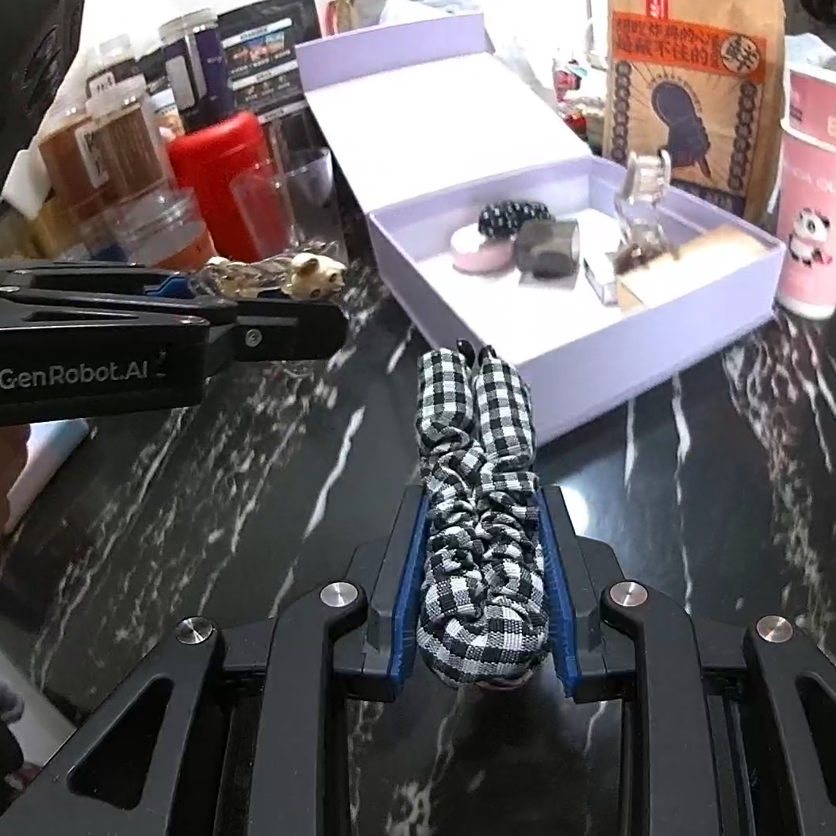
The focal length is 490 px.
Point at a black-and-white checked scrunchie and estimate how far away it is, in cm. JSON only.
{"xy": [482, 615], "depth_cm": 8.8}
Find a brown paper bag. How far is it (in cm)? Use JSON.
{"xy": [698, 53], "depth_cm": 30.8}
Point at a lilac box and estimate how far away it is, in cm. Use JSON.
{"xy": [420, 167], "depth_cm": 39.2}
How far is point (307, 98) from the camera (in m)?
0.437
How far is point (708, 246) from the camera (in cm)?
29.0
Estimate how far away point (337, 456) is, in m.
0.262
